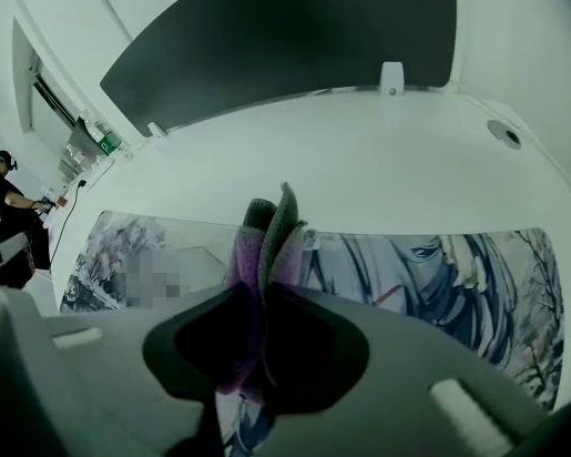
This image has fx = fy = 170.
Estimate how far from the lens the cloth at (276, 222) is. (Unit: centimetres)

11.0 cm

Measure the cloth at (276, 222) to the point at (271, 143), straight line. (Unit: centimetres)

16.3 cm

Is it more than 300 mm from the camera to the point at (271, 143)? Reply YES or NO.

NO

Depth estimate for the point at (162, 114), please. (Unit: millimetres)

309 mm

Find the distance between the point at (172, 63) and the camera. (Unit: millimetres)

188 mm

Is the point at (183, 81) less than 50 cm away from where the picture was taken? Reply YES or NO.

YES

